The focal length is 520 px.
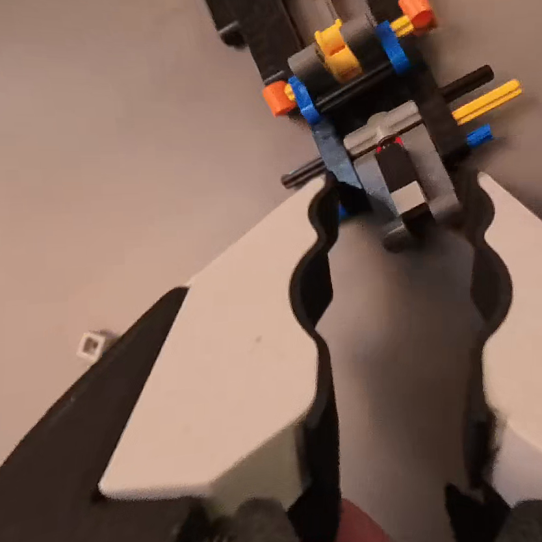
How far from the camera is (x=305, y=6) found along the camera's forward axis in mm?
170

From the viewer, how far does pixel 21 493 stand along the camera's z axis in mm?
73

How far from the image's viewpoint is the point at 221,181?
0.586ft

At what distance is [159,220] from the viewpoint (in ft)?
0.613

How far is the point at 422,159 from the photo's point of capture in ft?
0.462

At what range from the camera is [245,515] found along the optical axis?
6.4 centimetres

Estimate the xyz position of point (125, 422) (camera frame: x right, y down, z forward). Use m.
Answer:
(-0.018, 0.020, 0.078)

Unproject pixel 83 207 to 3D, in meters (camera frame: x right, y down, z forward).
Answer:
(-0.060, -0.023, 0.200)

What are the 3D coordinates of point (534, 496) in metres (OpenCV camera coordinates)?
(0.034, 0.029, 0.063)

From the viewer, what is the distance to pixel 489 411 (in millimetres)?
67

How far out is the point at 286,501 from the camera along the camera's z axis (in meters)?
0.078

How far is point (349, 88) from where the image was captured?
0.464 feet
